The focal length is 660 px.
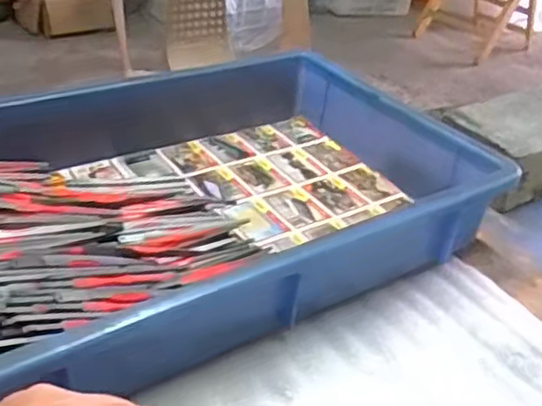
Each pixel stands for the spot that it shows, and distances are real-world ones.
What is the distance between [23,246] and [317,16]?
2598mm

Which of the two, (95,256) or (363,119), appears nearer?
(95,256)

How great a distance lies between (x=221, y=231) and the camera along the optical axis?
0.496 meters

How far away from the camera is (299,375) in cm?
42.1

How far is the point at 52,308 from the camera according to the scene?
0.356 metres

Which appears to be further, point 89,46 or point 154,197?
point 89,46

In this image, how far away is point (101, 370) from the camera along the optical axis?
0.351 metres

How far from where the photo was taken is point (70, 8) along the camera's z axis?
229.7cm

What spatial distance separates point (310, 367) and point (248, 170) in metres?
0.240

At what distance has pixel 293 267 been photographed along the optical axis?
0.399 meters

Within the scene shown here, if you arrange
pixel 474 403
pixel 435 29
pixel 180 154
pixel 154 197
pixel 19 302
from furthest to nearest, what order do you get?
pixel 435 29 → pixel 180 154 → pixel 154 197 → pixel 474 403 → pixel 19 302

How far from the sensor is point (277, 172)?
2.052 feet

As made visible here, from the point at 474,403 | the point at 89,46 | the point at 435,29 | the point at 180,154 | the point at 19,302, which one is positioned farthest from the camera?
the point at 435,29

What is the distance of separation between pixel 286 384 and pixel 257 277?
3.09 inches

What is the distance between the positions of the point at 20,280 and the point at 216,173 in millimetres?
265

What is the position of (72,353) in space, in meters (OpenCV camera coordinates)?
(-0.099, 0.075, 0.326)

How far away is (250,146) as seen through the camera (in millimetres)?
658

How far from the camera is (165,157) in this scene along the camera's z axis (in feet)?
2.056

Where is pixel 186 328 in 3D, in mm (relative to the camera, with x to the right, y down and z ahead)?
(-49, 72, 378)

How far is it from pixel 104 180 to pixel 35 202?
11.1cm

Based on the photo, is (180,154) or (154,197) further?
(180,154)

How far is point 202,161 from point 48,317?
30.4 centimetres

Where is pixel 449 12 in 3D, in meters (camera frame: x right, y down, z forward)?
(0.741, -0.790, 2.744)
